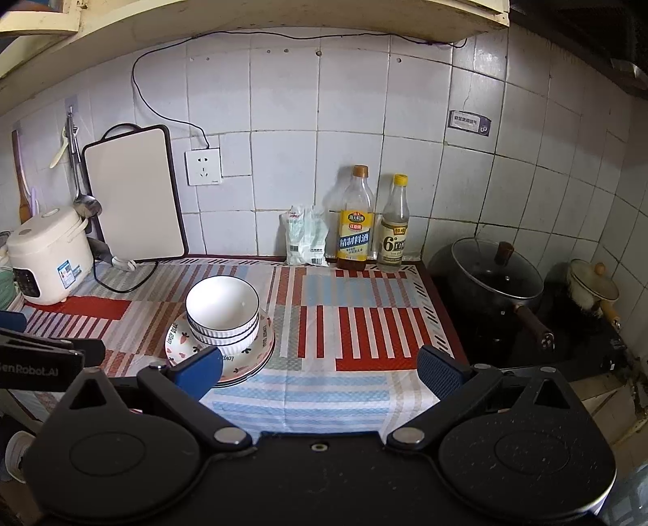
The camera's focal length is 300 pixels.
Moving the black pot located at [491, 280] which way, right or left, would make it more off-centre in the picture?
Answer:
right
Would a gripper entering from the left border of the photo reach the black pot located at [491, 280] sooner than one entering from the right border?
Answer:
no
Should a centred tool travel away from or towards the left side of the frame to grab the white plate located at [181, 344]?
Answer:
towards
